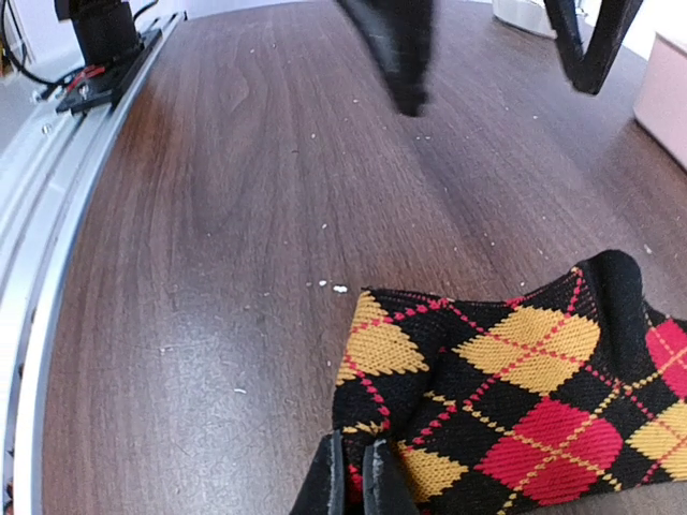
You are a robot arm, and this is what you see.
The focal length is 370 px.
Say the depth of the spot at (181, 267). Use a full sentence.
The distance between the lens and the spot at (181, 267) is 0.140 m.

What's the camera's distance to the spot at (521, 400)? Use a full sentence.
As far as I can tell, the spot at (521, 400) is 0.099 m from the camera.

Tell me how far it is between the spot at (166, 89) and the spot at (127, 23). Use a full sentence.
In the real scene, the spot at (166, 89) and the spot at (127, 23) are separated by 0.120 m, point to point.

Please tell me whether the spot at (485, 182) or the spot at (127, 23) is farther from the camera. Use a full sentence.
Seen from the camera, of the spot at (485, 182) and the spot at (127, 23) the further one is the spot at (127, 23).

